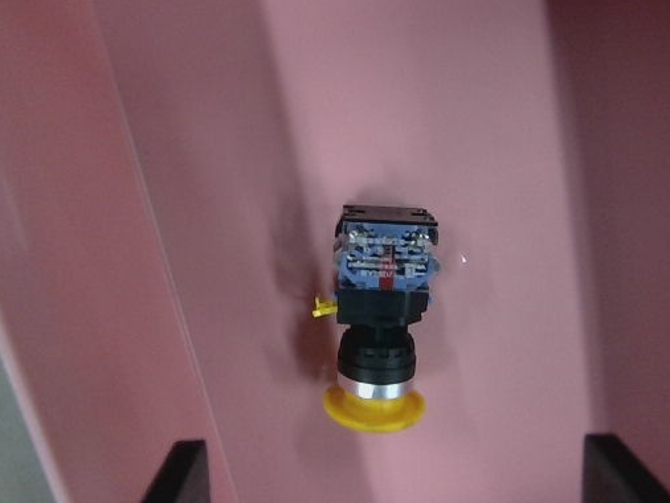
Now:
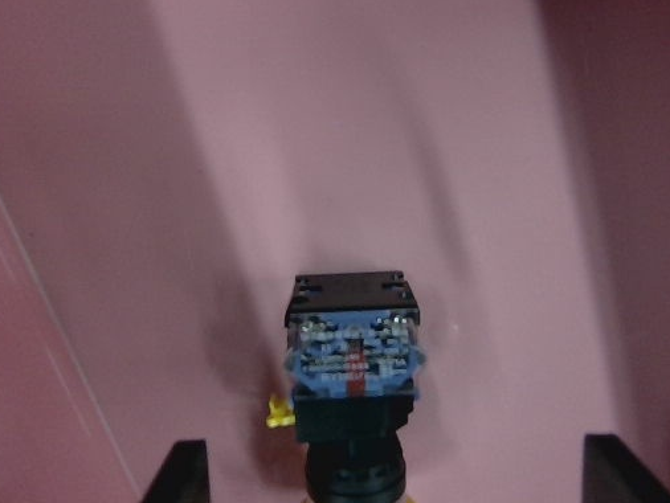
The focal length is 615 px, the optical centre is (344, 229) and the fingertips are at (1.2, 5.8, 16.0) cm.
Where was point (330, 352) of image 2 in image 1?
[369, 254]
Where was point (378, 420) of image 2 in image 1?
[400, 311]
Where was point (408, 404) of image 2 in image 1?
[423, 303]
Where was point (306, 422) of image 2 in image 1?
[346, 307]
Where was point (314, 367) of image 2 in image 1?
[356, 264]
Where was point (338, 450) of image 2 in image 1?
[366, 334]
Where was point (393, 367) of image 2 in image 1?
[416, 270]
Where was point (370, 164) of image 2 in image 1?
[408, 124]
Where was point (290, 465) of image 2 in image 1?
[321, 360]
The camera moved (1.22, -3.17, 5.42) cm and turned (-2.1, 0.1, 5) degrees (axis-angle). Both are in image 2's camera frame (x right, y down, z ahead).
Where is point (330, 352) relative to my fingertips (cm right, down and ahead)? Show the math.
Same point in image 1: (369, 254)
Lens distortion: small
With the camera's turn undone = (369, 254) rotated by (2.1, -0.1, -5) degrees = (369, 229)
Parallax in y = 229 - 352 = -123 px
Pixels from centre = 229 - 229 = 0 px
Depth = (focal length * move down - pixels from centre * move ahead) / parallax = (615 * (-3.17) - 0 * 5.42) / (-123) = (-1949.55 - 0) / (-123) = -1949.55 / (-123) = 15.8 cm
Right of the camera = (x - centre x) * depth / focal length = (330 - 344) * 15.8 / 615 = -0.4 cm
Down from the camera = (y - centre y) * depth / focal length = (352 - 229) * 15.8 / 615 = 3.2 cm
Offset = (right, down, depth) - fingertips = (-0.4, 3.2, 15.8) - (1.2, 5.8, 16.0) = (-1.6, -2.6, -0.2) cm
Between the fingers? no
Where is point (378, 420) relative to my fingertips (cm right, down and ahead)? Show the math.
Same point in image 1: (400, 311)
Lens distortion: small
With the camera's turn undone = (400, 311) rotated by (2.1, -0.1, -5) degrees = (405, 283)
Parallax in y = 283 - 420 = -137 px
Pixels from centre = 283 - 229 = 54 px
Depth = (focal length * move down - pixels from centre * move ahead) / parallax = (615 * (-3.17) - 54 * 5.42) / (-137) = (-1949.55 - 292.68) / (-137) = -2242.23 / (-137) = 16.4 cm
Right of the camera = (x - centre x) * depth / focal length = (378 - 344) * 16.4 / 615 = 0.9 cm
Down from the camera = (y - centre y) * depth / focal length = (420 - 229) * 16.4 / 615 = 5.1 cm
Offset = (right, down, depth) - fingertips = (0.9, 5.1, 16.4) - (1.2, 5.8, 16.0) = (-0.3, -0.7, 0.4) cm
Between the fingers? yes
